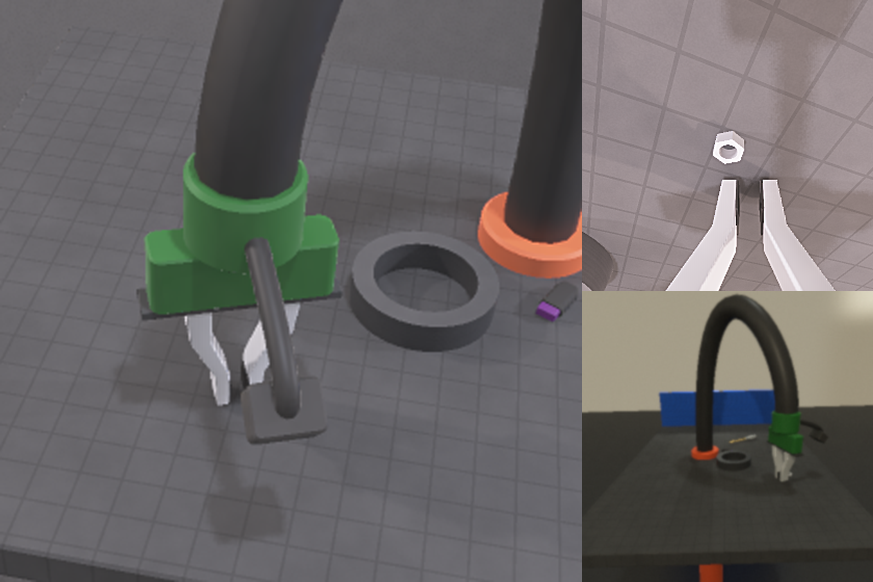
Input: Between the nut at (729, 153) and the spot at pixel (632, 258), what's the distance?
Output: approximately 12.7 cm
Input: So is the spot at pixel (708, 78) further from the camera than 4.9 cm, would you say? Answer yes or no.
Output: yes
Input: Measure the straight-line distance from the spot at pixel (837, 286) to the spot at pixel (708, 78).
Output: approximately 20.4 cm
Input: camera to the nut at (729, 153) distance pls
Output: approximately 12.0 cm
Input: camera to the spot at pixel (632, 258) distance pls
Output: approximately 19.4 cm
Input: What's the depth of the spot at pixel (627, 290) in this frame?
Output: approximately 22.9 cm
